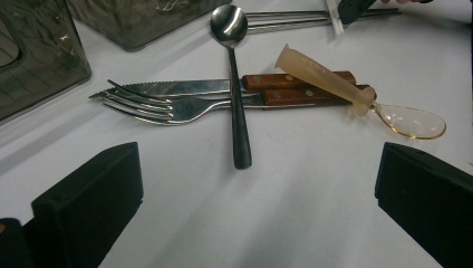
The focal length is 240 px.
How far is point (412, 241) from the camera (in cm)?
13.6
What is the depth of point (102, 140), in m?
0.149
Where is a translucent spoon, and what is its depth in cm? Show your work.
Position in the image: (420, 125)
Opposite edges: (278, 59), (441, 135)
Size in the image = √((441 − 278)² + (135 − 59)²) = 180 px
Real size ≈ 12.7 cm
Distance = focal length × real size ÷ size in the image = 240 × 12.7 ÷ 180 = 16.9 cm
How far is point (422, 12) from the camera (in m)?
0.337
